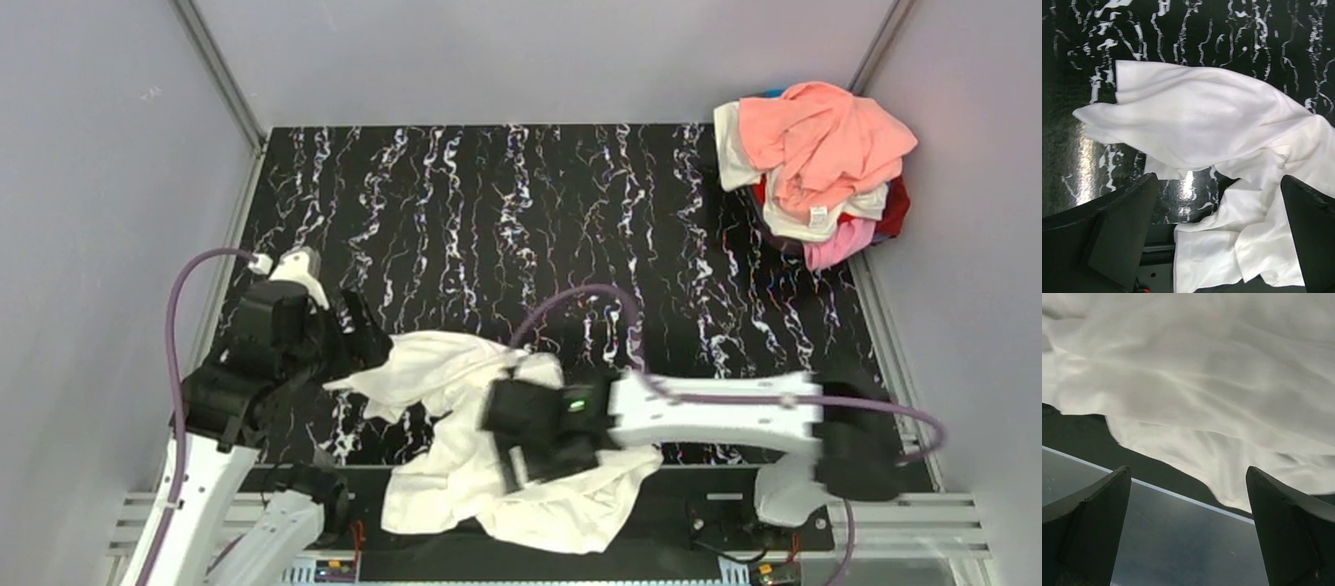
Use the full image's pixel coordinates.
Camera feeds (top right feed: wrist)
Q1. From the fingertips, how far forward (along the gripper axis) is the shirt near x=1227, y=140?
A1. around 12.0 centimetres

Q2. Left/right offset of the shirt near x=1227, y=140 with respect to the end effector?
A2. 0.8 centimetres to the right

